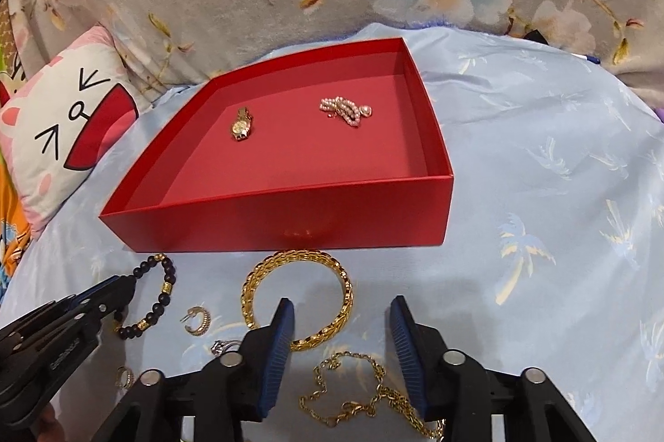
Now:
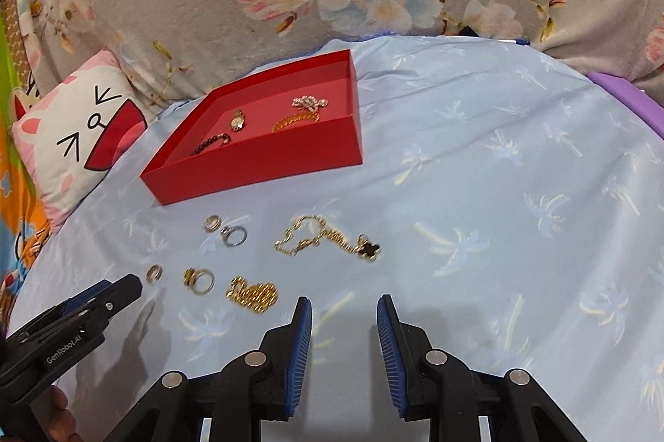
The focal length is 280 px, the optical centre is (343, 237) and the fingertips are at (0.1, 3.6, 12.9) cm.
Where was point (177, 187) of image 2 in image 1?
[145, 235]
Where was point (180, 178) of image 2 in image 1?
[147, 226]
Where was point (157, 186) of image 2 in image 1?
[121, 231]
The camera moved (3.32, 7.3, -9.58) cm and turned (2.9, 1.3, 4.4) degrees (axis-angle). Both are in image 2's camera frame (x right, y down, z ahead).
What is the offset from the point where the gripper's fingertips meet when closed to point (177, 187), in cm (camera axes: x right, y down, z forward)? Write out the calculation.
Match in image 1: (145, 235)
Lens distortion: too large to triangulate
Depth ≈ 26.0 cm
Right of the camera ≈ -17.9 cm
Down from the camera ≈ -5.4 cm
Offset = (right, down, depth) - fingertips = (-17.9, -5.4, 26.0) - (0.1, 3.6, 12.9) = (-18.0, -9.0, 13.1) cm
Is that point where the fingertips would close? no
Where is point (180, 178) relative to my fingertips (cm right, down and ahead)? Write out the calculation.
Match in image 1: (147, 226)
Lens distortion: too large to triangulate
Depth ≈ 25.1 cm
Right of the camera ≈ -16.9 cm
Down from the camera ≈ -6.1 cm
Offset = (right, down, depth) - fingertips = (-16.9, -6.1, 25.1) - (0.1, 3.6, 12.9) = (-17.0, -9.7, 12.2) cm
Is that point where the fingertips would close? no
